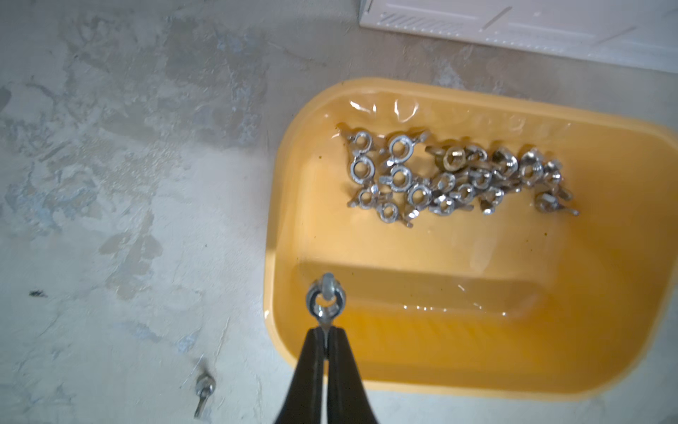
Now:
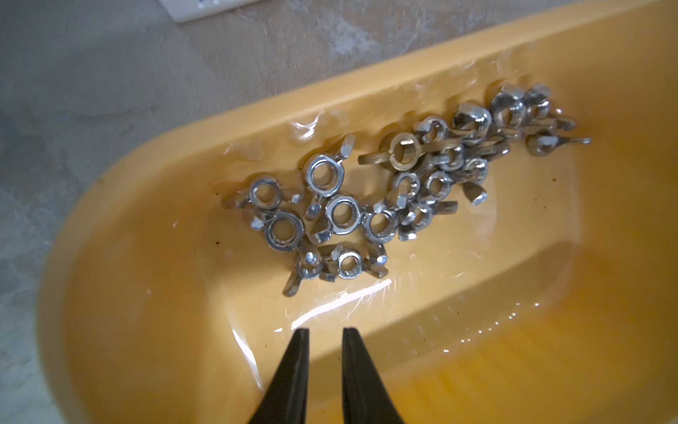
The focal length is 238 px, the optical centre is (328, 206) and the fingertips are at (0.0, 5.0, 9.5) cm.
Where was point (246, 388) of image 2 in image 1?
[293, 254]
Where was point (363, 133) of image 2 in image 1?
[433, 136]
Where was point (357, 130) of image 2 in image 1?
[432, 131]
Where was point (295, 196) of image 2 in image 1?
[378, 152]
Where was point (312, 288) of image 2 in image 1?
[360, 216]
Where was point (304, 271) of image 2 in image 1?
[361, 201]
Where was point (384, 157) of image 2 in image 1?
[442, 152]
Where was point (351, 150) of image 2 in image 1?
[422, 142]
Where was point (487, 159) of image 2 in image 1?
[504, 191]
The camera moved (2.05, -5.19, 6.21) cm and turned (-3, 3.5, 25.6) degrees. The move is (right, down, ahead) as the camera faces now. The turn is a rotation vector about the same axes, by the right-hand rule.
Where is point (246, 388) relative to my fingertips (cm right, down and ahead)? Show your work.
Same point in image 1: (293, 254)
Lens distortion: small
Corrected for the turn = (293, 254) rotated by (3, -3.5, -25.6) degrees = (300, 255)
Parallax in y = 255 - 388 = -133 px
Pixels from centre = 255 - 206 = 49 px
Depth = (focal length × move down - pixels from centre × move ahead) / parallax = (238 × (-5.19) - 49 × 6.21) / (-133) = (-1235.22 - 304.29) / (-133) = -1539.51 / (-133) = 11.6 cm
Right of the camera ≈ -4.0 cm
Down from the camera ≈ 8.4 cm
From the fingertips = (right, down, depth) - fingertips = (-4.0, 8.4, 11.6) - (0.0, 5.0, 9.5) = (-4.0, 3.4, 2.1) cm
Is that point where the fingertips would close? no
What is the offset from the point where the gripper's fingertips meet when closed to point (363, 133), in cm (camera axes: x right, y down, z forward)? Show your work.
Same point in image 1: (433, 136)
Lens distortion: small
Corrected for the turn = (433, 136) rotated by (3, -3.5, -25.6) degrees = (376, 89)
Parallax in y = 89 - 133 = -44 px
Pixels from centre = 89 - 206 = -117 px
Depth = (focal length × move down - pixels from centre × move ahead) / parallax = (238 × (-5.19) - (-117) × 6.21) / (-44) = (-1235.22 - (-726.57)) / (-44) = -508.65 / (-44) = 11.6 cm
Right of the camera ≈ 1.7 cm
Down from the camera ≈ -3.3 cm
From the fingertips = (right, down, depth) - fingertips = (1.7, -3.3, 11.6) - (0.0, 5.0, 9.5) = (1.7, -8.3, 2.1) cm
Is that point where the fingertips would close? no
